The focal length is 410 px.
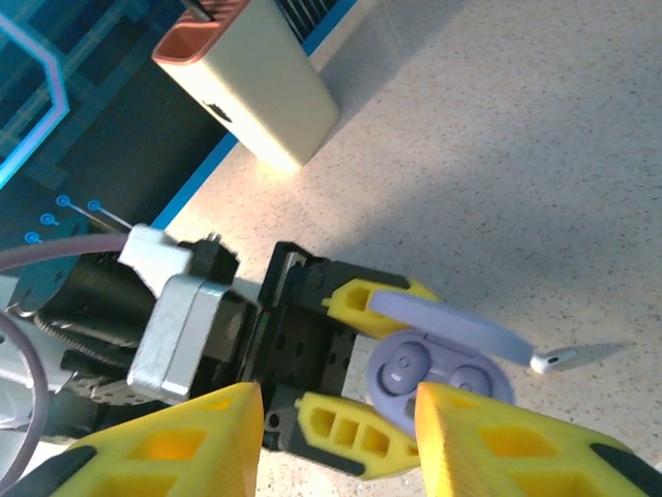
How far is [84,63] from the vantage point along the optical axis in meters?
0.570

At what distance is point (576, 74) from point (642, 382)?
0.314 meters

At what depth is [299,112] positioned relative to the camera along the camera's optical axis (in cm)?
52.9

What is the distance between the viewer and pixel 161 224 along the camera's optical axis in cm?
70.3

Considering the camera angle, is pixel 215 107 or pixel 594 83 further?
pixel 215 107

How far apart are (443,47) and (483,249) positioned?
0.320m

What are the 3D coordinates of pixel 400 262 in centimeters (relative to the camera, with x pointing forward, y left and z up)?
(41.9, -7.1, -1.0)

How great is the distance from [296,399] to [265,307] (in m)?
0.048

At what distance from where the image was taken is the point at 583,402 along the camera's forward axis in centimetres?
28.8

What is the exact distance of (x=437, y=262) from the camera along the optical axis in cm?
39.8

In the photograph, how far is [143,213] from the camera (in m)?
0.718

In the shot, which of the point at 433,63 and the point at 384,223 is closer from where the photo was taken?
the point at 384,223

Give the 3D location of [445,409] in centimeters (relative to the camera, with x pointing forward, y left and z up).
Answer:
(7.4, -2.1, -2.9)

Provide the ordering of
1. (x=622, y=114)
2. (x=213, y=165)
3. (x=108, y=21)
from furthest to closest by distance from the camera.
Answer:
(x=213, y=165) → (x=108, y=21) → (x=622, y=114)

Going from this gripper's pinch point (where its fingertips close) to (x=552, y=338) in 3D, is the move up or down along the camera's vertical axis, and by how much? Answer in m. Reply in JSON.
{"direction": "down", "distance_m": 0.033}

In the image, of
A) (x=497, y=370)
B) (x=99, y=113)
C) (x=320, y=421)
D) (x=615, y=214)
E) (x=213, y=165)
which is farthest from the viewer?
(x=213, y=165)

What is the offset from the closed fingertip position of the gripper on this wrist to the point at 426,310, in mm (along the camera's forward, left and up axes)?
(38, -29, 16)

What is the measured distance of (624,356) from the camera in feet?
0.948

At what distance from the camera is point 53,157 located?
59.5cm

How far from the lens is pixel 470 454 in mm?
60

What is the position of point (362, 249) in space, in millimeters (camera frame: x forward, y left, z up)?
(453, -33, 4)

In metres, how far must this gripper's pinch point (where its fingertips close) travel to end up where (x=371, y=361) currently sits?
0.080

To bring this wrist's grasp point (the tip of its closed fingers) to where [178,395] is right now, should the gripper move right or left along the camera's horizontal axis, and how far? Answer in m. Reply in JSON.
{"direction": "left", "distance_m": 0.050}

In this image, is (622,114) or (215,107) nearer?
(622,114)

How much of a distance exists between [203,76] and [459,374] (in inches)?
16.48

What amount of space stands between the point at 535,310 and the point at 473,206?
123 millimetres

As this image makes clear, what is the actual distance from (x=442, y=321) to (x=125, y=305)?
16.0cm
